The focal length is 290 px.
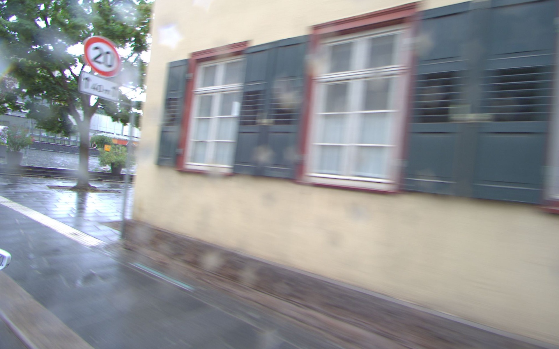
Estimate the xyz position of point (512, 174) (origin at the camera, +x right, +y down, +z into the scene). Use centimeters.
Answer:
(166, -6, 206)

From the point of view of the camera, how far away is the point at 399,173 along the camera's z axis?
252cm

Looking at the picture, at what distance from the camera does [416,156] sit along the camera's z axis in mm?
2404

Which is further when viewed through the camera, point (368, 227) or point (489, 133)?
point (368, 227)

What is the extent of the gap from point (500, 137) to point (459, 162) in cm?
30

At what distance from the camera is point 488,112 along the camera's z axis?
2.13 meters

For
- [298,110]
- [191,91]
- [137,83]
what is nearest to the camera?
[298,110]

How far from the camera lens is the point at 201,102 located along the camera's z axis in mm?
4237

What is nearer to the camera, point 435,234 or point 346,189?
point 435,234

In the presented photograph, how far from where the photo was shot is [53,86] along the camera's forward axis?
1129 centimetres

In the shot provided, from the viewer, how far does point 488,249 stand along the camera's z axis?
2140mm

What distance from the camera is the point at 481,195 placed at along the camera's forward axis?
84.2 inches

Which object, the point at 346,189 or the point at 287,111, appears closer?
the point at 346,189

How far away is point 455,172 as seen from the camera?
2234mm

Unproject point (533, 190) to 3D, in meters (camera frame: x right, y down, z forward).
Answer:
(1.76, 0.05, 2.01)

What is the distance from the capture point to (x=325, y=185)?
2.91 metres

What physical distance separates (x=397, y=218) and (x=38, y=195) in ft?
33.3

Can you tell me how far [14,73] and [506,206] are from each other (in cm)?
1398

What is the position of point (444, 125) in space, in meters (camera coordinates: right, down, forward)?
(1.31, -0.44, 2.30)

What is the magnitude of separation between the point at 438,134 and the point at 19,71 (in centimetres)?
1334

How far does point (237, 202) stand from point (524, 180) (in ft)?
8.73

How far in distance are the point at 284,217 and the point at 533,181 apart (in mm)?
2075

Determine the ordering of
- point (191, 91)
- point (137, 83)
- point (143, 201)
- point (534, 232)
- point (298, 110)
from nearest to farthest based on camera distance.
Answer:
point (534, 232) < point (298, 110) < point (191, 91) < point (143, 201) < point (137, 83)
